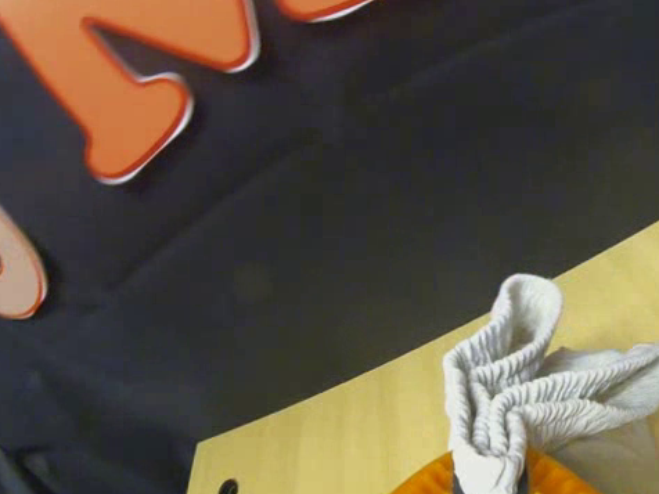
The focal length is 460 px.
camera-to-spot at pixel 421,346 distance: 57.4 centimeters
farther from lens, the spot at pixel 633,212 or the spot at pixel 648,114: the spot at pixel 633,212
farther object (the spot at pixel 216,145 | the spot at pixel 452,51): the spot at pixel 216,145
